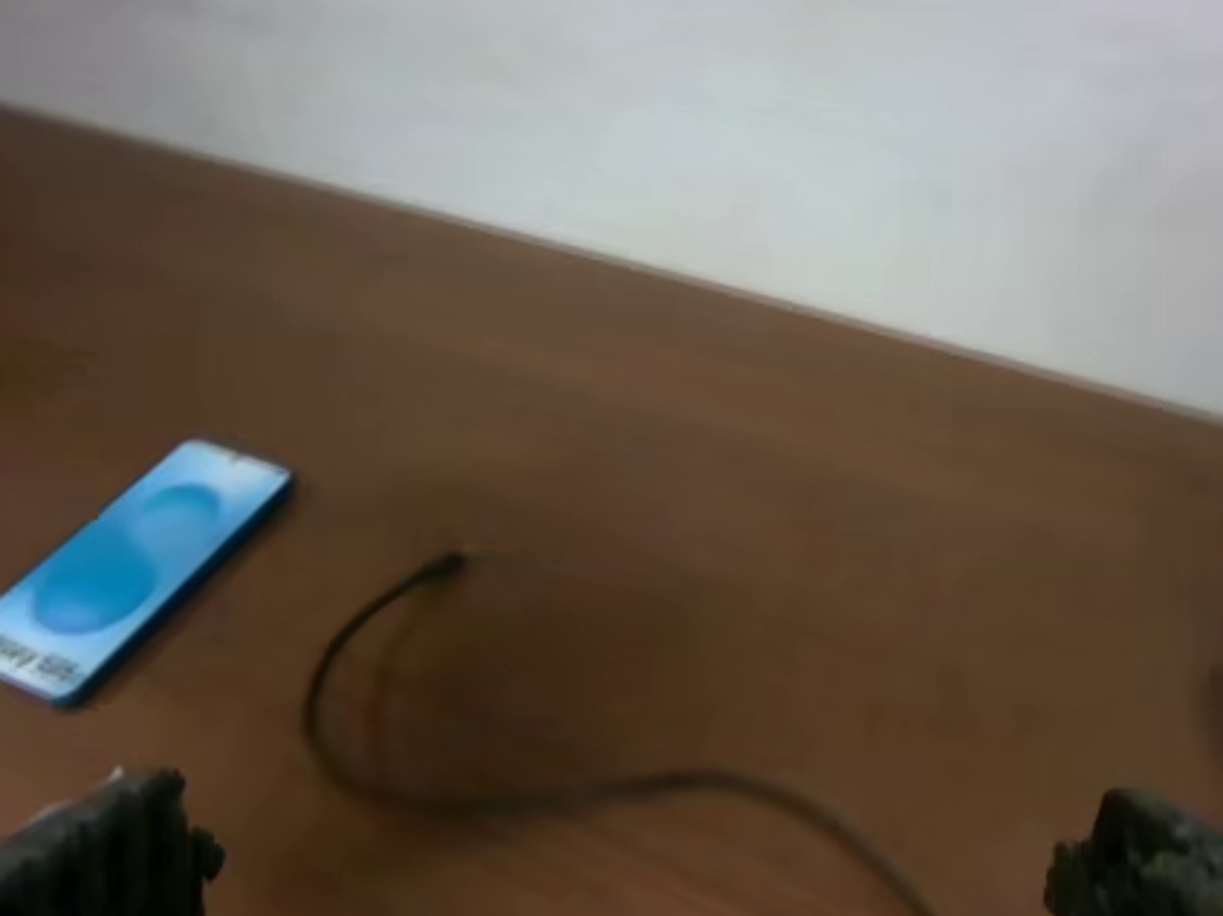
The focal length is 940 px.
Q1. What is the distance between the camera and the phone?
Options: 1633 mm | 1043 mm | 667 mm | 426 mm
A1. 426 mm

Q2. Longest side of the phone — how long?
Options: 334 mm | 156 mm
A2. 156 mm

